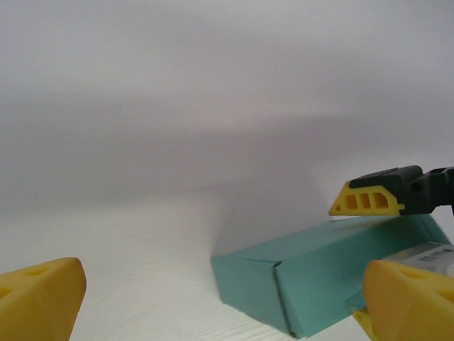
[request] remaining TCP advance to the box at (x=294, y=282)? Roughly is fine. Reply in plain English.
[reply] Along where the gripper points, the separation between its tips and the box at (x=294, y=282) is 0.05 m.
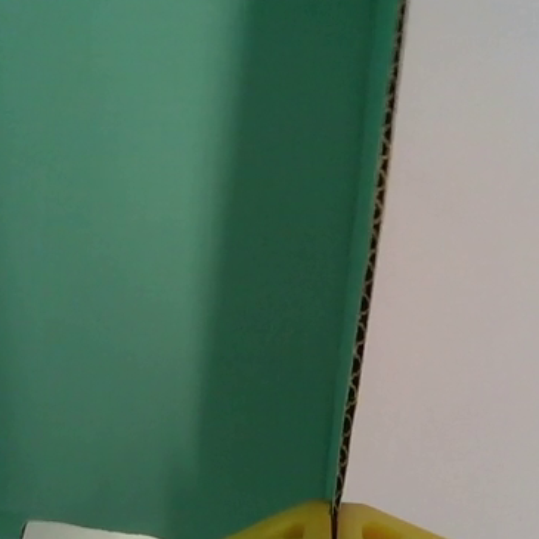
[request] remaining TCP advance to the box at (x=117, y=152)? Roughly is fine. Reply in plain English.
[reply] Along where the gripper points, the separation between its tips and the box at (x=117, y=152) is 0.07 m.
